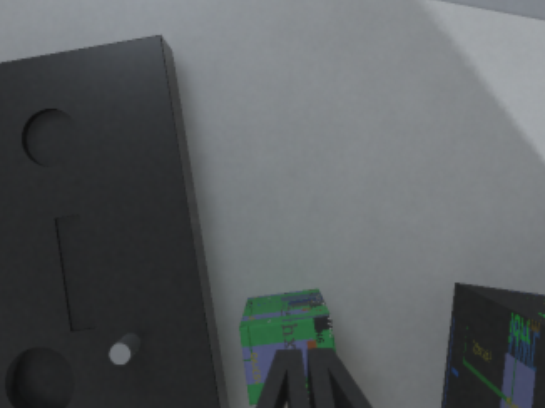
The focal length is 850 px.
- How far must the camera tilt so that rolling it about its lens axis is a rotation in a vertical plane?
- 89°
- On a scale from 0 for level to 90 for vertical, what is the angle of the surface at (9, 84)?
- 0°
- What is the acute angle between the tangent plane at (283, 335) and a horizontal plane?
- 0°
